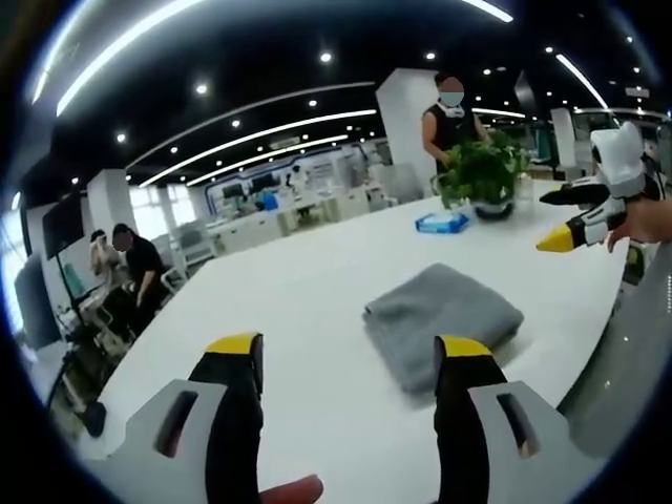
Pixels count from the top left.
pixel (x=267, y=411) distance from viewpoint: 21.2 cm
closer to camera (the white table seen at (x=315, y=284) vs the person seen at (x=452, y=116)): the white table
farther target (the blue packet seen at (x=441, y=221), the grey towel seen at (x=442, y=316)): the blue packet
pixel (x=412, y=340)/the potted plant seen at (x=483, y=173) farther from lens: the potted plant seen at (x=483, y=173)
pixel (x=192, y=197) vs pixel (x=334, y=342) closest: pixel (x=334, y=342)
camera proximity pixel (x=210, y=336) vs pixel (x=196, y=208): pixel (x=210, y=336)
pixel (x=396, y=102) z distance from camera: 327.4 cm
